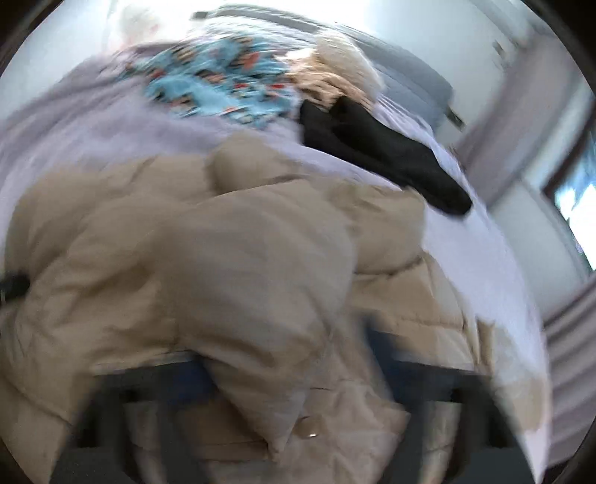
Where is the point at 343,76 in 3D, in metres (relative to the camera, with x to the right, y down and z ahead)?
(0.180, -0.614, 0.614)

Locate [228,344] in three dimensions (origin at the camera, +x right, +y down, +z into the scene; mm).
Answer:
(-27, 39, 88)

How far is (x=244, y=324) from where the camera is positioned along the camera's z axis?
8.9cm

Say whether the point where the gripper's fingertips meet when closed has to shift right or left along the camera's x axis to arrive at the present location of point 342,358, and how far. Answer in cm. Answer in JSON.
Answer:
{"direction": "right", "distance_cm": 3.3}

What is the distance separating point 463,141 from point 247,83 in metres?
1.84

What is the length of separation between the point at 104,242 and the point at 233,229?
95mm

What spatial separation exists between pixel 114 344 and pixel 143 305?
2.9 cm

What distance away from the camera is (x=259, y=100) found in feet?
1.25

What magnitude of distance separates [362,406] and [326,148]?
0.38 metres

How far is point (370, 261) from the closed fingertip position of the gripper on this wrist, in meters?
0.10

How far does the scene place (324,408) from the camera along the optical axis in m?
0.11

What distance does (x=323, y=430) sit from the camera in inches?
4.06

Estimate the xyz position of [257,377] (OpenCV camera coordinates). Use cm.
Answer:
(-1.5, 5.5, 8.8)

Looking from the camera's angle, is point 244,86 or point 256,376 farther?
point 244,86

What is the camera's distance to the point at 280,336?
0.09 meters

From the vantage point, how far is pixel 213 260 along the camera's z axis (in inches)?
3.56

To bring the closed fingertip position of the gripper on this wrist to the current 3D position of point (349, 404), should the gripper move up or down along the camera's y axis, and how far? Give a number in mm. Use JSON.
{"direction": "down", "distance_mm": 62}

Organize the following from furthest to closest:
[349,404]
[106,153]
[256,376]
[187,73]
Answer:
1. [187,73]
2. [106,153]
3. [349,404]
4. [256,376]

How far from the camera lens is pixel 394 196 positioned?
0.24 meters

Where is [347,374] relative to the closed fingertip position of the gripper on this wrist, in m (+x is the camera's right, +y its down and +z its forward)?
(0.036, 0.046, 0.006)

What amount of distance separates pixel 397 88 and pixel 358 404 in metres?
1.53

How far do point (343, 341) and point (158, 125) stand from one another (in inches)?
13.27

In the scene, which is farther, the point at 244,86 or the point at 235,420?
the point at 244,86

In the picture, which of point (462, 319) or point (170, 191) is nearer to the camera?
point (170, 191)

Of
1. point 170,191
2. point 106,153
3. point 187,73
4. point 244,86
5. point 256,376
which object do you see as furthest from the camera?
point 244,86

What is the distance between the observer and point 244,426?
3.95 inches

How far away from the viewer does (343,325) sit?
0.16m
